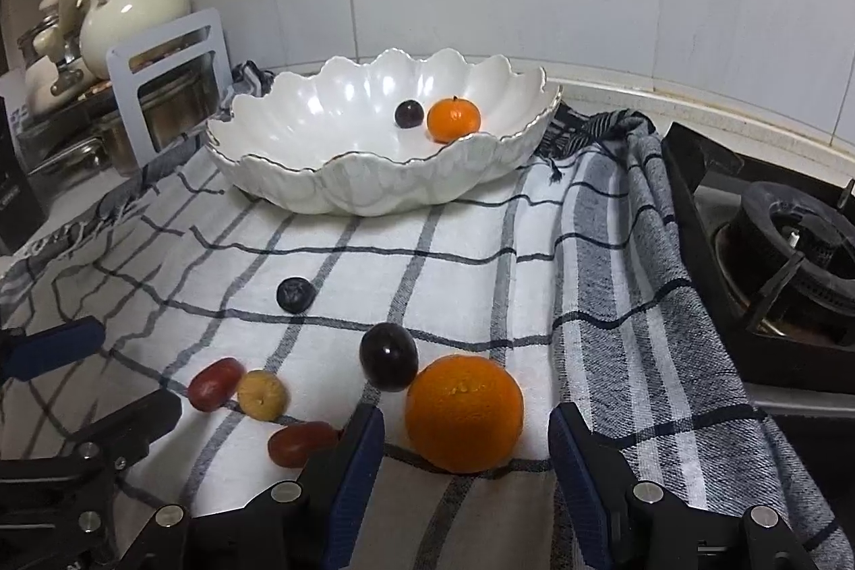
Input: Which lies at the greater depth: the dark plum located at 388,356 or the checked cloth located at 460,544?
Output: the dark plum
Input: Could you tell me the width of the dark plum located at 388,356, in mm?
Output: about 26mm
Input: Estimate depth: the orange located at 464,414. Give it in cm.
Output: about 13.8cm
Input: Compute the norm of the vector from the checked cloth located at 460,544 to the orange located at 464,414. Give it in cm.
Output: about 4.9cm
